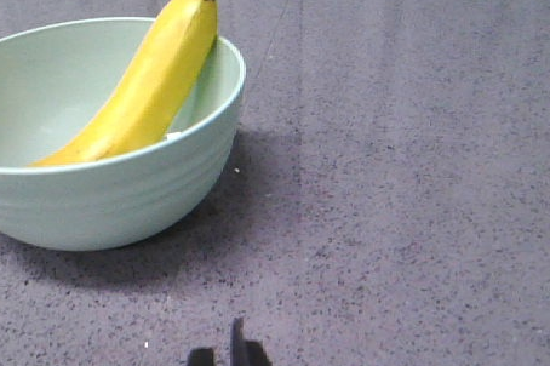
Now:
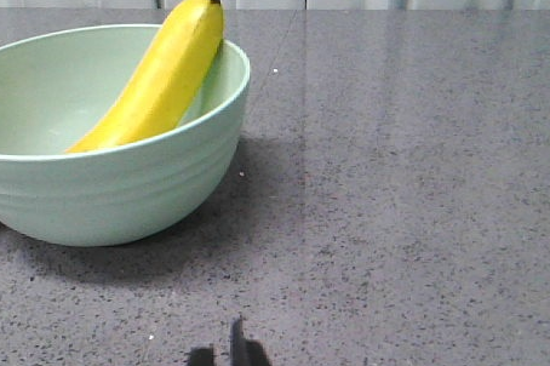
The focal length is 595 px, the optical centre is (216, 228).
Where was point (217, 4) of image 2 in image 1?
[211, 0]
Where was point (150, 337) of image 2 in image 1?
[146, 344]
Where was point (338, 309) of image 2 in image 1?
[333, 315]
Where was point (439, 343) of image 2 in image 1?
[433, 350]
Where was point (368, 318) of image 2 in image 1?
[364, 324]
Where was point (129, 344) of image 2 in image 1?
[124, 352]
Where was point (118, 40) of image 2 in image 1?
[109, 33]
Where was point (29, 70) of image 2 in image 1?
[19, 65]
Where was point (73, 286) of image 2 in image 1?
[67, 291]
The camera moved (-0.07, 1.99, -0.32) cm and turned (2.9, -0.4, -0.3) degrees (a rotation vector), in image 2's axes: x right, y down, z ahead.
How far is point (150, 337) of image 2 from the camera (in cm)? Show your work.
Match in image 1: (146, 344)
Lens distortion: small
With the camera's turn undone = (146, 344) rotated by (-2.9, 0.4, 0.3) degrees = (149, 375)
Disparity in y = 375 − 337 = 38 px
Pixels from centre = 375 − 228 = 147 px
Depth = (focal length × move down − pixels from centre × move ahead) ÷ disparity = (595 × 1.99 − 147 × (-0.32)) ÷ 38 = (1184.05 − (-47.04)) ÷ 38 = 1231.09 ÷ 38 = 32.4 cm
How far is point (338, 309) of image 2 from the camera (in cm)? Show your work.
Match in image 1: (333, 315)
Lens distortion: small
With the camera's turn undone = (333, 315) rotated by (-2.9, 0.4, 0.3) degrees = (338, 347)
Disparity in y = 347 − 309 = 38 px
Pixels from centre = 347 − 228 = 119 px
Depth = (focal length × move down − pixels from centre × move ahead) ÷ disparity = (595 × 1.99 − 119 × (-0.32)) ÷ 38 = (1184.05 − (-38.08)) ÷ 38 = 1222.13 ÷ 38 = 32.2 cm
